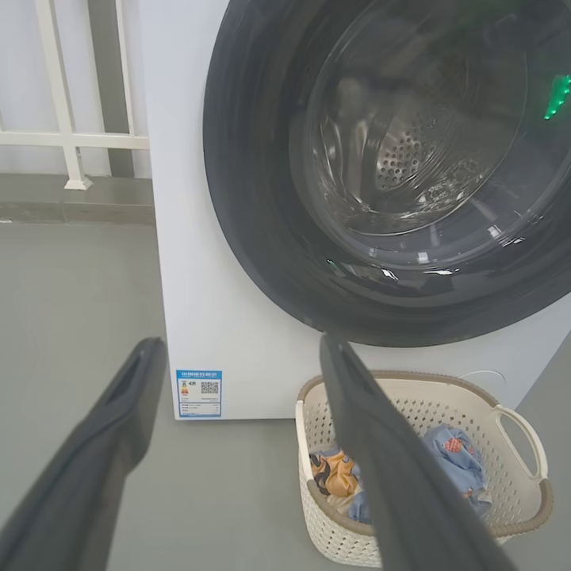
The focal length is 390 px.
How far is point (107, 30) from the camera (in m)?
0.842
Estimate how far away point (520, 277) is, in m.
0.451
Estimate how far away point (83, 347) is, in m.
0.746
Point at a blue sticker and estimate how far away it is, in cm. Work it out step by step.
Location: (199, 383)
Edge pixels: (177, 393), (220, 393)
Apparent span = 220 - 177 = 43 px
Physical span ≈ 6.2 cm
Depth = focal length * physical span / apparent span = 390 * 6.2 / 43 = 56.2 cm
